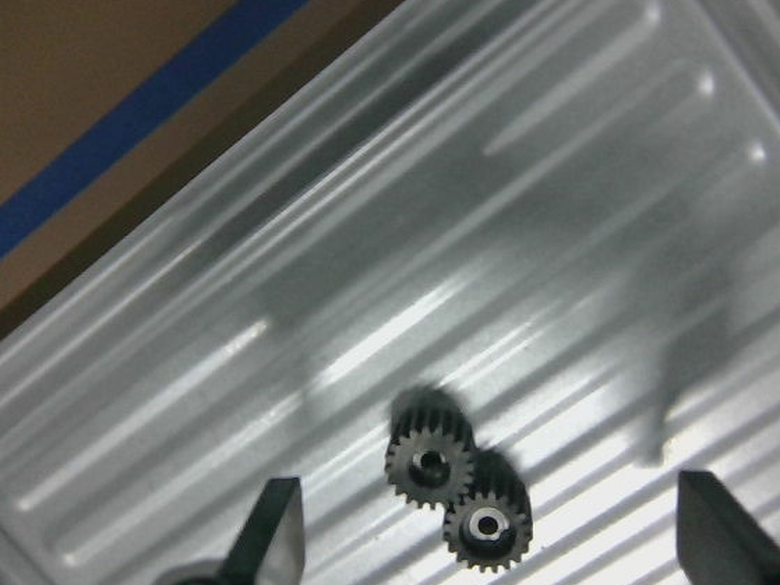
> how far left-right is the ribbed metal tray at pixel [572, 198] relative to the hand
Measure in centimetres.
1.9 to the right
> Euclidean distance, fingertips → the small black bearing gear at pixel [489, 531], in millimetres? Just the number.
9
